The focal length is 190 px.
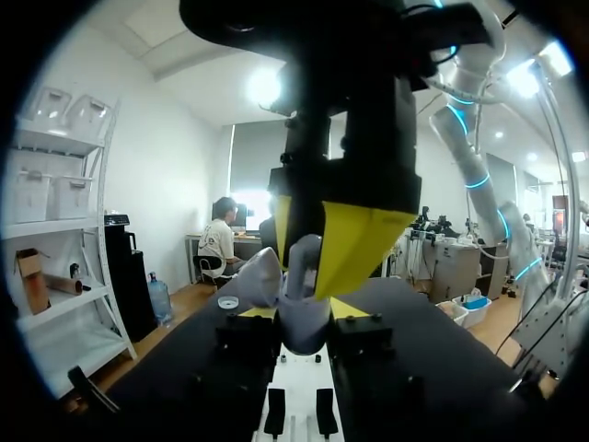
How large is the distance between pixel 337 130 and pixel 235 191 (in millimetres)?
1890

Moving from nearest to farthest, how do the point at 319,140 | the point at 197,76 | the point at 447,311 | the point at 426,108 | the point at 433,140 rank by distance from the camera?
the point at 319,140, the point at 447,311, the point at 197,76, the point at 426,108, the point at 433,140

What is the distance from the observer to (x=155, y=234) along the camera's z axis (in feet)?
5.555

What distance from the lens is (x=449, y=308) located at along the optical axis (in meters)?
1.052

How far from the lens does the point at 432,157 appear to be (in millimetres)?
2559

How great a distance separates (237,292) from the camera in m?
0.589

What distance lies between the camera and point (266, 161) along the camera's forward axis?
2.857 metres

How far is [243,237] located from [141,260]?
125.6 centimetres

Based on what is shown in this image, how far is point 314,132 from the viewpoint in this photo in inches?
3.05

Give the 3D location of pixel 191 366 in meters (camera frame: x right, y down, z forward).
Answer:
(-0.193, 0.245, 0.226)

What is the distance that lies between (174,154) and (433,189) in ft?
12.477

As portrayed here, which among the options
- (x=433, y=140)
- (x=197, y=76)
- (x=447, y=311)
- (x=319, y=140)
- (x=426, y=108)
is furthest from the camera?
(x=433, y=140)

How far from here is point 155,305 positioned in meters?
1.232

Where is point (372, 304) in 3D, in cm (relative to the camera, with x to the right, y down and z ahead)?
(20.0, 23.0, 50.6)

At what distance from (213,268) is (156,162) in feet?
4.481

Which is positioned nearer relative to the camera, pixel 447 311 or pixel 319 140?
pixel 319 140

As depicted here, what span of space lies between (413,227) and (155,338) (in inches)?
115.86

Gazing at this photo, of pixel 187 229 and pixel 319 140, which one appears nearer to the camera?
pixel 319 140

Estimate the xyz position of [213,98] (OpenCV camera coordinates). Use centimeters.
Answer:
(-117.2, -165.7, 194.6)

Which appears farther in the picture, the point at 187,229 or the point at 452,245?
the point at 187,229

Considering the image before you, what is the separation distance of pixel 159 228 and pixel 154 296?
83.7 cm

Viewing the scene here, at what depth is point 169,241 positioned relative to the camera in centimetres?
192.7

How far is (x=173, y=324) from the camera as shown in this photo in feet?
4.205
